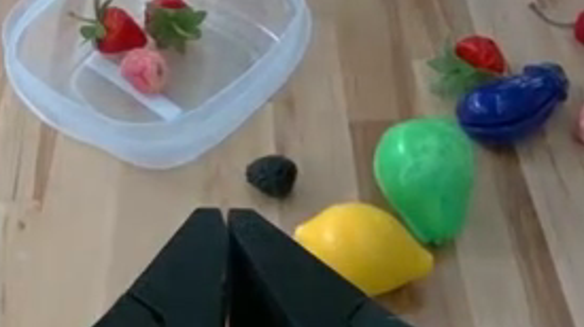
Find the distance between point <258, 230> and point <502, 98>. Answer in cm.
My estimate is 32.0 centimeters.
What's the distance to point <323, 102> from the camera position? Answer in cm.
Point <323, 102> sits about 43.9 centimeters away.
distance from camera to point <565, 296>? Answer in cm.
Roughly 36.1 centimeters from the viewpoint.
Which one is less deep in the scene, point <258, 230> or point <224, 77>?
Point <258, 230> is closer.
What's the length of the vector from point <224, 77> to point <568, 109>? Answer in cm.
roughly 20.7 centimeters
Give me the range from the camera to point <245, 139>. Answer in cm.
Depth: 42.0 centimeters.
How far is point <502, 98> from where the picture was taken? Answer in cm.
39.2 centimeters.
depth of point <568, 109>
Answer in cm.
Maybe 43.5 centimeters.
